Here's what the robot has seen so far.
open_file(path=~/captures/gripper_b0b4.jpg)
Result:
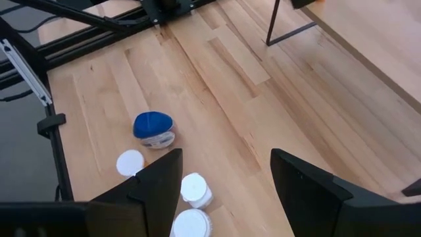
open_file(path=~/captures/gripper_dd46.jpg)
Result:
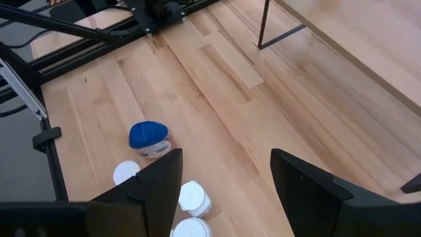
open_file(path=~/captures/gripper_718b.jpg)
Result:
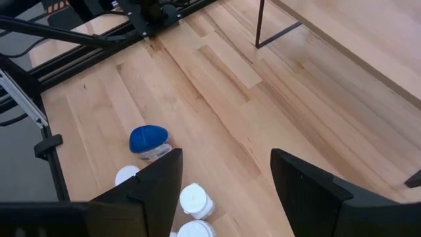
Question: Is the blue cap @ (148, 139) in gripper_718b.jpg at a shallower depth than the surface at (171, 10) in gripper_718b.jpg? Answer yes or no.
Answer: yes

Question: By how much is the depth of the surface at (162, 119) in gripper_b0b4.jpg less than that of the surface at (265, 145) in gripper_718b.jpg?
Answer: 2.3 inches

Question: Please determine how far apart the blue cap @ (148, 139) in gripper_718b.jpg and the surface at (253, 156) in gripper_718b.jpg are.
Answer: roughly 7.9 inches

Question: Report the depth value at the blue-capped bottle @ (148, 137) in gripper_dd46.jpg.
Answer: roughly 13.8 inches

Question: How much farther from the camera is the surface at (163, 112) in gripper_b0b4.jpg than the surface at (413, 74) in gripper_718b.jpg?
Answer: 7.2 inches

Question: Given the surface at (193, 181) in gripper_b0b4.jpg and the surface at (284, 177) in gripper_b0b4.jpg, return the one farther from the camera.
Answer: the surface at (193, 181) in gripper_b0b4.jpg

